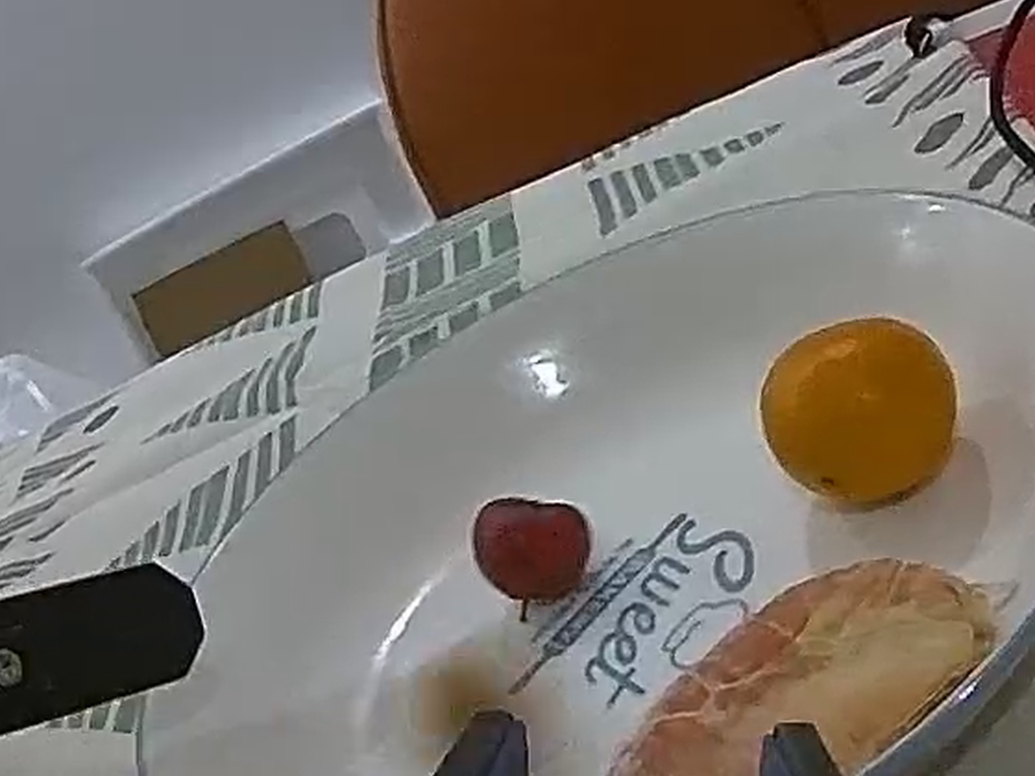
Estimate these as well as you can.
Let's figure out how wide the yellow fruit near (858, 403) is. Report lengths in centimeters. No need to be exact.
About 4 centimeters, judging by the image.

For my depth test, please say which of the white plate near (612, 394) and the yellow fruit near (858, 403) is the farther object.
I think the white plate.

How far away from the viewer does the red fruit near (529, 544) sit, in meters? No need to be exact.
Around 0.28 meters.

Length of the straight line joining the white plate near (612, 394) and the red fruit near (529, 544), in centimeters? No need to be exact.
6 centimeters or so.

